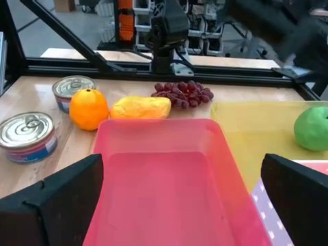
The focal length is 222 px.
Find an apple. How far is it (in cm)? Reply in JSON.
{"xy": [321, 128], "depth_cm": 37.6}
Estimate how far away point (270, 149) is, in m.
0.419
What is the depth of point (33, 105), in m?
0.478
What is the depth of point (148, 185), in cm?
34.2
